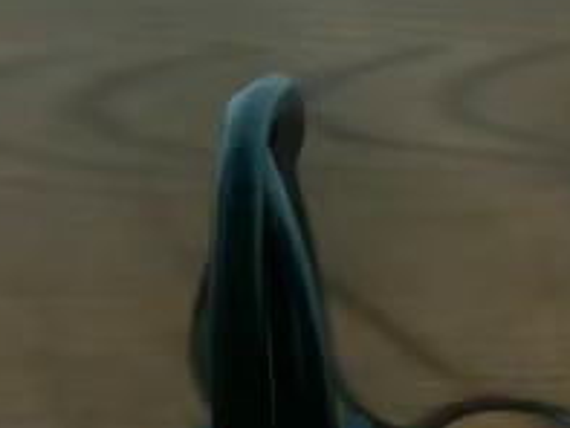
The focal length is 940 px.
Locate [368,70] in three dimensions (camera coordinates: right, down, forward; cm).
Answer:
(4.8, -8.2, 53.0)

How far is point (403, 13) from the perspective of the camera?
55.3cm

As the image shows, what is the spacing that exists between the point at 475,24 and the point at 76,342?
29.3 centimetres

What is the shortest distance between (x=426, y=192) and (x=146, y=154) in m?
0.148

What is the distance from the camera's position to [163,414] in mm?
430

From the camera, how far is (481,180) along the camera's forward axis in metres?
0.501

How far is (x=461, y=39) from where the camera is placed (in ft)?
1.793

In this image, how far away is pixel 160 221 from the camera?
1.561 feet

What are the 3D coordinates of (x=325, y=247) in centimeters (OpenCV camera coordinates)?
(2.0, 1.6, 47.5)

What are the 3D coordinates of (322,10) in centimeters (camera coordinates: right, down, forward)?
(2.2, -12.1, 54.8)

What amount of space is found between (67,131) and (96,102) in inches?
0.93

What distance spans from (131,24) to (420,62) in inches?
6.59

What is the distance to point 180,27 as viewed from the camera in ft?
1.753

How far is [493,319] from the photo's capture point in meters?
0.463

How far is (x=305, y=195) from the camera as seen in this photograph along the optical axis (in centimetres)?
48.8

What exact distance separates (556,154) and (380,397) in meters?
0.172

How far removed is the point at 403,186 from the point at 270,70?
10.1 cm

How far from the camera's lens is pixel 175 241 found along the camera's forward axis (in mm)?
471
